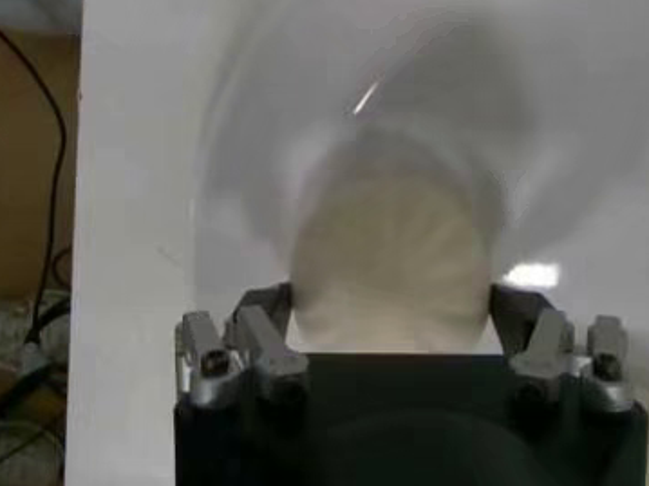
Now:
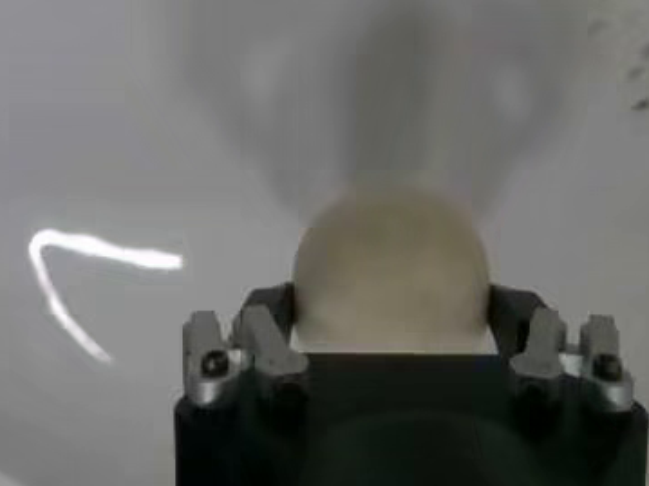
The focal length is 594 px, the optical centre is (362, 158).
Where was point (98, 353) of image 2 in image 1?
hidden
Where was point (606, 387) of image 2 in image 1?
on the gripper
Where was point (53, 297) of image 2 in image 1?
hidden
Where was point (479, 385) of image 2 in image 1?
on the gripper
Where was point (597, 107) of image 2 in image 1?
out of view
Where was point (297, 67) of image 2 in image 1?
out of view
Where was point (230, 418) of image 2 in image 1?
on the gripper
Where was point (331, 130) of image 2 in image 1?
out of view
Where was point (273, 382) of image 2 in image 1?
on the gripper
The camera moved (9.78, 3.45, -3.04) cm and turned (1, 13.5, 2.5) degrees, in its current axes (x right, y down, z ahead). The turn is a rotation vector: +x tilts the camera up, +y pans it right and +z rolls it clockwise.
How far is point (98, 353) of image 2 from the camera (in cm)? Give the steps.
In image 1: hidden, so can't triangulate
Estimated depth ≈ 28.5 cm
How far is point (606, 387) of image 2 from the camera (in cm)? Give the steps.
In image 1: it moves with the camera, so can't triangulate
Estimated depth ≈ 15.2 cm
